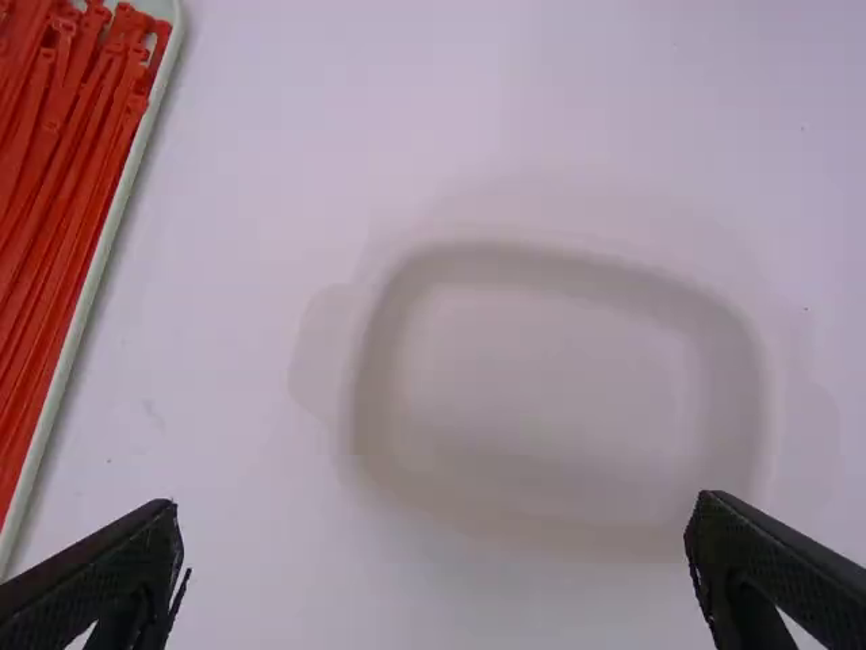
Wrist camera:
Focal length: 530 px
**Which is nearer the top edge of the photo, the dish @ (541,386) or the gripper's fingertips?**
the dish @ (541,386)

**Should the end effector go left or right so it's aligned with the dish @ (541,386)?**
right

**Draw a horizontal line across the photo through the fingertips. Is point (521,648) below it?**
yes

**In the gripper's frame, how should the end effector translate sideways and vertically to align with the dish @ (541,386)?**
right: 2.1 in, down: 2.8 in

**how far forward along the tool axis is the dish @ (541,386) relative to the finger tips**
~6.4 in

